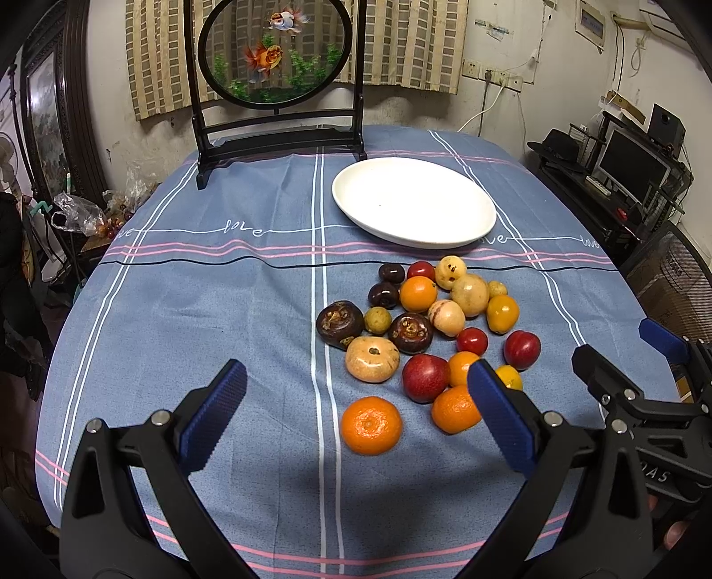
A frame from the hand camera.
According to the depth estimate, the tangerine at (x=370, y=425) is 173 mm from the camera.
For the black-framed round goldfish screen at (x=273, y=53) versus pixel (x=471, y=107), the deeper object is pixel (x=471, y=107).
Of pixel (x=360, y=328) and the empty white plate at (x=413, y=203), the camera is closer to pixel (x=360, y=328).
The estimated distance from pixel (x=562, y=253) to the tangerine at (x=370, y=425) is 398 mm.
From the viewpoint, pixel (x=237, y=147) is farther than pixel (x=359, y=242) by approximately 150 mm.
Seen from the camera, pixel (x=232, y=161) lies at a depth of 534 mm.
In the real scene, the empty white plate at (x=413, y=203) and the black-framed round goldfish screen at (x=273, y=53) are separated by 401 mm, point to point.
